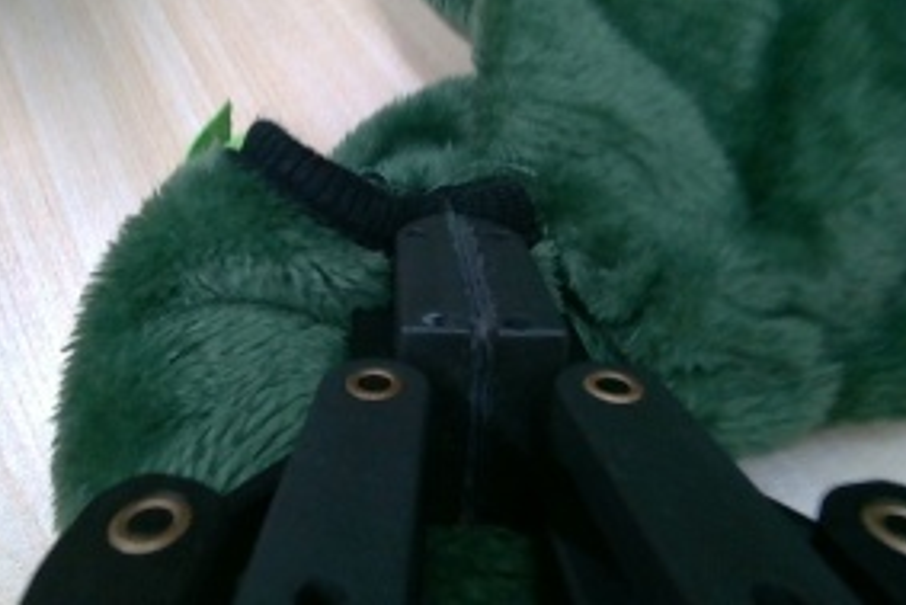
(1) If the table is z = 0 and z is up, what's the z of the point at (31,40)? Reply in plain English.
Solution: Its height is 0.0cm.
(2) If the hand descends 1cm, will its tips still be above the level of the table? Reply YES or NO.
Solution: YES
